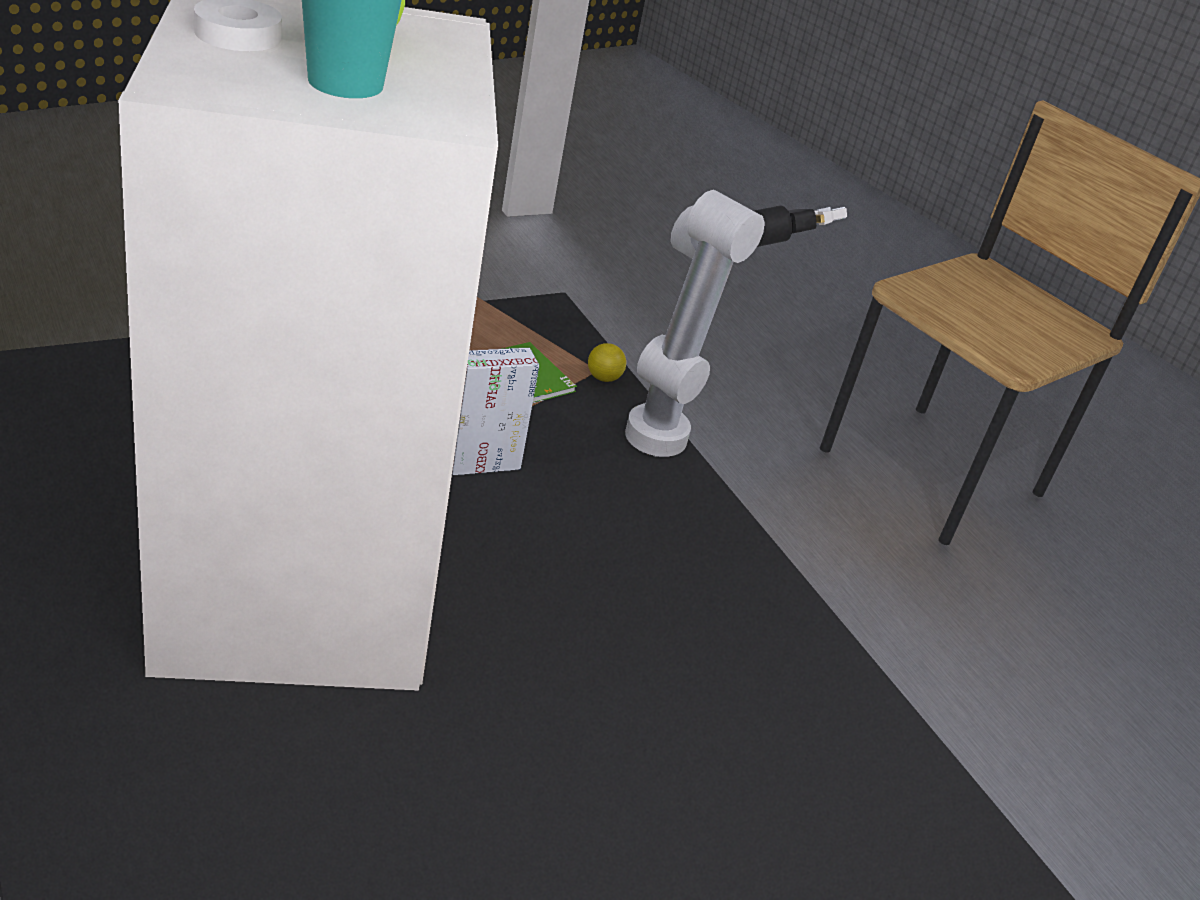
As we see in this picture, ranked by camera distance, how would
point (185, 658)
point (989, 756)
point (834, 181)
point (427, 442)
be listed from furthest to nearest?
point (834, 181) > point (989, 756) > point (185, 658) > point (427, 442)

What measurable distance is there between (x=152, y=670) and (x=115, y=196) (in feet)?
8.288

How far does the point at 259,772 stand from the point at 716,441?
6.446 ft

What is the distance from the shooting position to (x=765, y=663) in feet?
4.870

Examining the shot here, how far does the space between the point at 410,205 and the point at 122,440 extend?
2.470 feet

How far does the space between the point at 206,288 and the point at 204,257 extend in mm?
29

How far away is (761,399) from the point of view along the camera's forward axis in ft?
10.702

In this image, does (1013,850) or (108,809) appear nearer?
(108,809)

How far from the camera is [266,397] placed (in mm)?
1113

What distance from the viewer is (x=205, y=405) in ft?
3.649

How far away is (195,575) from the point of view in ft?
4.038

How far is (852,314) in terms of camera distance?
3712 mm

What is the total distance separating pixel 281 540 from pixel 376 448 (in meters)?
0.144

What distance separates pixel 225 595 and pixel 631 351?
216.8 centimetres

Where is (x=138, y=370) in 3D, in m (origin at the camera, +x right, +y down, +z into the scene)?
(-0.391, -0.067, 1.084)

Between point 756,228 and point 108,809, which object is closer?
point 108,809

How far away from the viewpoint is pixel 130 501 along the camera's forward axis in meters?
1.510

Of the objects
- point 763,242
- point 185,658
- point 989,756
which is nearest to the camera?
point 185,658

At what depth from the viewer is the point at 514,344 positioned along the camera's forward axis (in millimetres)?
1929

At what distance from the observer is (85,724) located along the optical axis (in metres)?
1.249

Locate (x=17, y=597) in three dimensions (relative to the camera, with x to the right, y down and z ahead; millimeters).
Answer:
(-620, 157, 1361)

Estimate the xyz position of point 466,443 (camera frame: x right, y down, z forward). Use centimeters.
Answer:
(-17.0, -0.8, 163.0)

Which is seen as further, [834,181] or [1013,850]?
[834,181]
